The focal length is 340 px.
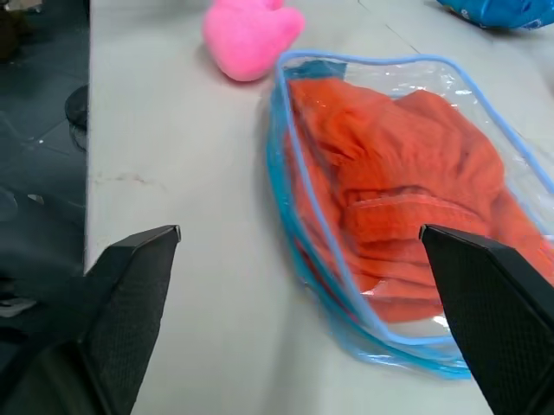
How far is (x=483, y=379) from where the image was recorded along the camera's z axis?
0.238ft

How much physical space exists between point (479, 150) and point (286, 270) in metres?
0.16

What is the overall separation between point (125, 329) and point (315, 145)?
0.18 meters

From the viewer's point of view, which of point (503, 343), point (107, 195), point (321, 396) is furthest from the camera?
point (107, 195)

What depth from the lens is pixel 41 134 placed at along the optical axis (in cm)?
99.6

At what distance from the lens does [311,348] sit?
0.18m

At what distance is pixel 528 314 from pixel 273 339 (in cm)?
13.5

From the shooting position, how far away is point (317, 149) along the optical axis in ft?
0.73

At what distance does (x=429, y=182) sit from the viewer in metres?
0.21

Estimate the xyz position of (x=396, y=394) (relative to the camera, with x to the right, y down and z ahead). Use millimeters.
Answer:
(60, 91, 164)

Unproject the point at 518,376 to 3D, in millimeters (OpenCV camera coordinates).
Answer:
(45, 31, 63)

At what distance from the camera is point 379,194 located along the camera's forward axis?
0.20 meters

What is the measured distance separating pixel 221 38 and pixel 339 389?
271 mm

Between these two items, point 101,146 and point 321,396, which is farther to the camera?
point 101,146

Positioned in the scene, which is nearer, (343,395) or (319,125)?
(343,395)

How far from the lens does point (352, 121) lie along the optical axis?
9.03 inches

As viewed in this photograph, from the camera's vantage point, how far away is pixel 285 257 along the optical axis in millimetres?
207

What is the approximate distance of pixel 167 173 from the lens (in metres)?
0.25

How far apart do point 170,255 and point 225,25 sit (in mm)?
251

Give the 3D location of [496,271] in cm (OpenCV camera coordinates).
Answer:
(4.6, 1.3, 7.0)

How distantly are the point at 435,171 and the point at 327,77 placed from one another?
0.13 meters

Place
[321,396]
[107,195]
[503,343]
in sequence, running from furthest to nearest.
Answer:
[107,195]
[321,396]
[503,343]

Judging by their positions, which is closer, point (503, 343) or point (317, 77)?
point (503, 343)
